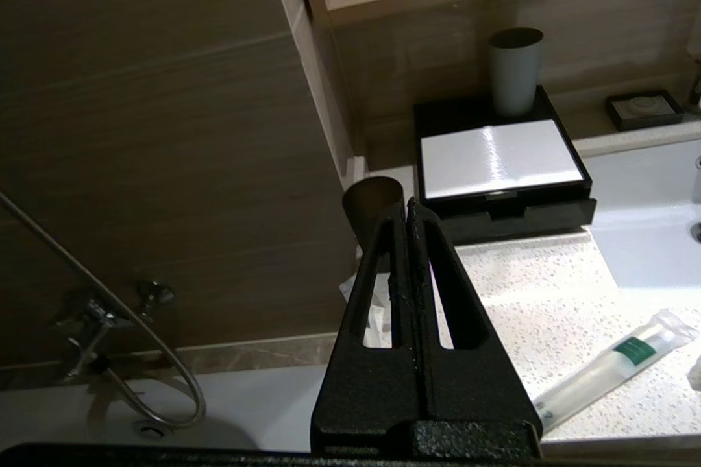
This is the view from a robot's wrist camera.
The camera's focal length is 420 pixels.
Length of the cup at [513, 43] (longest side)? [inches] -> about 4.9 inches
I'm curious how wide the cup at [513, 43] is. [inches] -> about 2.6 inches
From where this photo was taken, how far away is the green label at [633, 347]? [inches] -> about 16.3 inches
